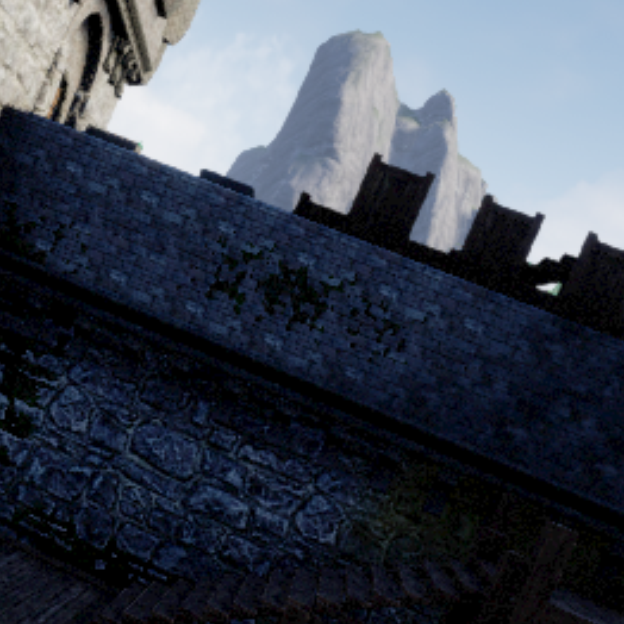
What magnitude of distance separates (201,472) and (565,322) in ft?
21.9

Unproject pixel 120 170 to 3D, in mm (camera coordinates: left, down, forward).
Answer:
(3470, -2447, 13642)

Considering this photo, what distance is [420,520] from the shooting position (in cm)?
1329

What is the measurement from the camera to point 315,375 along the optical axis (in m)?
13.1

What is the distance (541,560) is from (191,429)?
21.3ft

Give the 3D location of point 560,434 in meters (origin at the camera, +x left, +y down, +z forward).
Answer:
(-3.99, 2.10, 12.88)

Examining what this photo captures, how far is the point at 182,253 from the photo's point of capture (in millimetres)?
13442

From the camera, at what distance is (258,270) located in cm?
1336

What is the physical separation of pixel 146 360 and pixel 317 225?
154 inches

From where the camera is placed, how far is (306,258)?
43.8ft

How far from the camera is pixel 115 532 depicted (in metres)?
13.5

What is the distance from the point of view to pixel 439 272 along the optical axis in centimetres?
1323

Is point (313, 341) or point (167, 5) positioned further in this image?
point (167, 5)

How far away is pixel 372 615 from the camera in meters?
13.1

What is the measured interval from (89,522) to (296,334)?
5221mm

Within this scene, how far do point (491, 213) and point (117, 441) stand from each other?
25.9ft

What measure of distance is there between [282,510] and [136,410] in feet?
10.6

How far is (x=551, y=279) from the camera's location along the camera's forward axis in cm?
1636

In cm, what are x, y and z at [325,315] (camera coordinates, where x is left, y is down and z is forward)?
(-16, 14, 1323)
